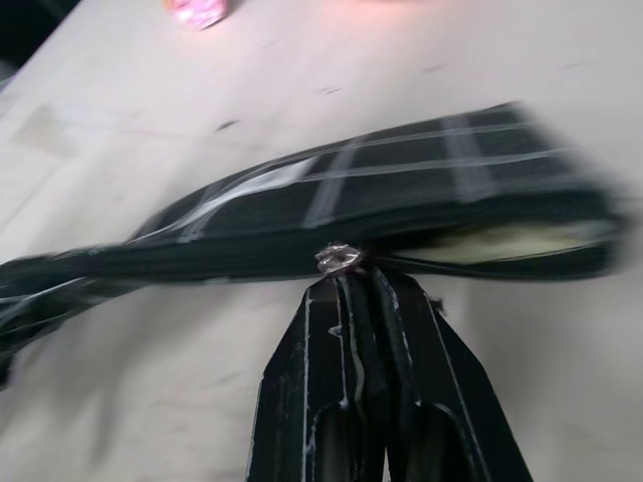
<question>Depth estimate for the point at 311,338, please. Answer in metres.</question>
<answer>0.066 m</answer>
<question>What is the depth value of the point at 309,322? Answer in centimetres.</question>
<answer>7.0 cm</answer>
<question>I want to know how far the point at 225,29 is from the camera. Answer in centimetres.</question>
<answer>35.6 cm</answer>
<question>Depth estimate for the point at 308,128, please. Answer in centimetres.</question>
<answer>24.9 cm</answer>
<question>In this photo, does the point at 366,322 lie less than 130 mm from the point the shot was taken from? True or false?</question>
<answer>true</answer>
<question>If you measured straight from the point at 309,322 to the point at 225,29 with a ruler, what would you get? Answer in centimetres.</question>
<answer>36.4 cm</answer>
